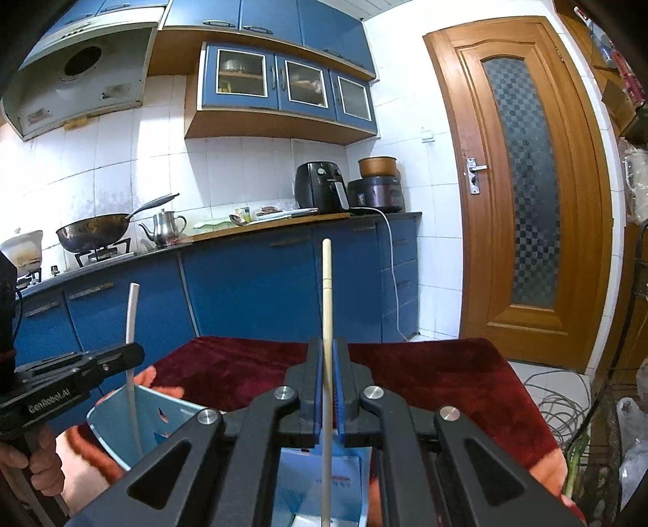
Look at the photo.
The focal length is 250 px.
[INFO] pixel (217, 279) compared to pixel (448, 336), nearer: Pixel (217, 279)
[INFO] estimated depth of pixel (414, 133): 1.20 meters
[INFO] sensor-to-pixel (297, 79) distance: 0.95 meters
[INFO] pixel (178, 163)–pixel (297, 79) distance: 0.72 meters
[INFO] farther item, pixel (178, 163) vs pixel (397, 260): Pixel (397, 260)
[INFO] pixel (312, 88) observed depth: 1.01 meters
